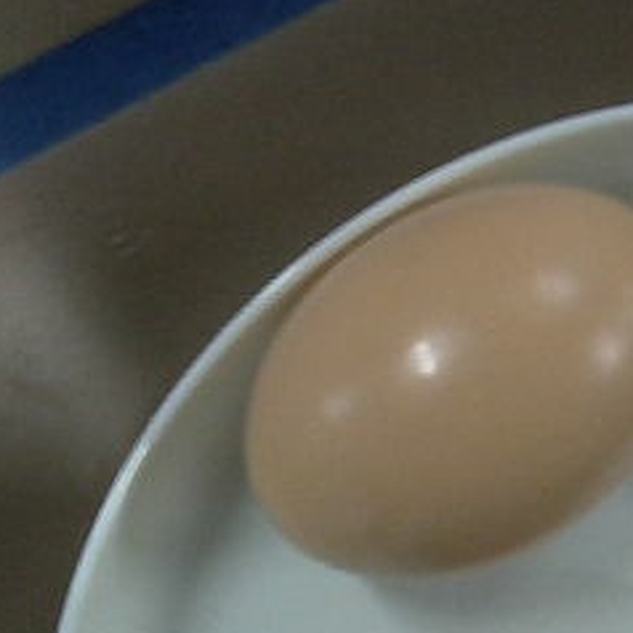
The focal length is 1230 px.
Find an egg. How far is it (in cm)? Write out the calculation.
Position in the image: (480, 368)
Edges: (374, 236), (566, 523)
Span in pixels = sqrt((566 - 374)^2 + (523 - 236)^2) = 345 px
Real span ≈ 4.1 cm
Depth = focal length * real span / span in pixels = 1230 * 4.1 / 345 = 14.6 cm
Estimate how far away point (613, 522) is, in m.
0.180
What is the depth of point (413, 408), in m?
0.140
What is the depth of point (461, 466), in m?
0.142
